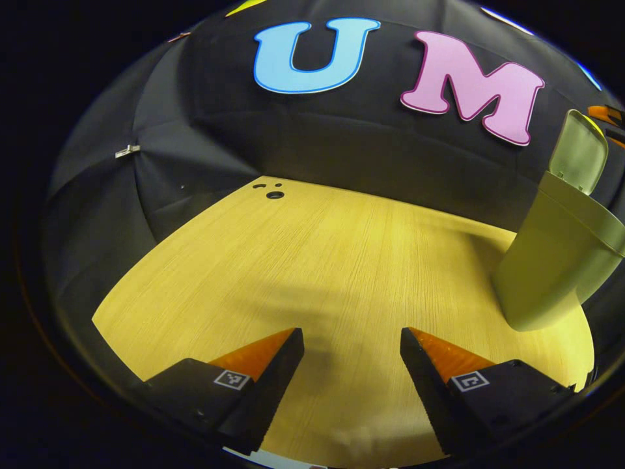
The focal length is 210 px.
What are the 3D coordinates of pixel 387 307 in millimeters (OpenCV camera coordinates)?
(114, 129, 291)

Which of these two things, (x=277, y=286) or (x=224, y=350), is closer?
(x=224, y=350)

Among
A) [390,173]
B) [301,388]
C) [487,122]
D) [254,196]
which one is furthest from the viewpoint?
[254,196]

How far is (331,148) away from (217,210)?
0.372 m

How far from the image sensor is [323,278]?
343 millimetres

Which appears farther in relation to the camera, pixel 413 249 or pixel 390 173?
pixel 390 173

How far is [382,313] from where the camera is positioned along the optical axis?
280 mm

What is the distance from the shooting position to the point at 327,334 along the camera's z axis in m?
0.252

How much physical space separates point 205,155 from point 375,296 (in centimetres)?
71.6

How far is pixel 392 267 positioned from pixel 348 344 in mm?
195

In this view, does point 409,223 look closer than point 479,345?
No

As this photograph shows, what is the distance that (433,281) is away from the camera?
0.333 meters

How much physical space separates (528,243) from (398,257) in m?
0.270

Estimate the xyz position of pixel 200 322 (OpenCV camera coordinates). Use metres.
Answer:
(-0.170, 0.140, 0.250)

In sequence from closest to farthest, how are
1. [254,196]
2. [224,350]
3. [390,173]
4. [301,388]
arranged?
[301,388] → [224,350] → [390,173] → [254,196]

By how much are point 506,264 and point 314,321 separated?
0.393 m

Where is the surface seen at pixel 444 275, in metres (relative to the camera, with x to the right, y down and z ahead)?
(0.258, 0.093, 0.345)

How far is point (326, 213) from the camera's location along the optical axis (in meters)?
0.535

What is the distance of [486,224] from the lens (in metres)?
0.531

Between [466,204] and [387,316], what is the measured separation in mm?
482

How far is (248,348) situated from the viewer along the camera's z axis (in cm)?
11.0

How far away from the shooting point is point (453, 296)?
29.9 cm

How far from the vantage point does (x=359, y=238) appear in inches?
17.54
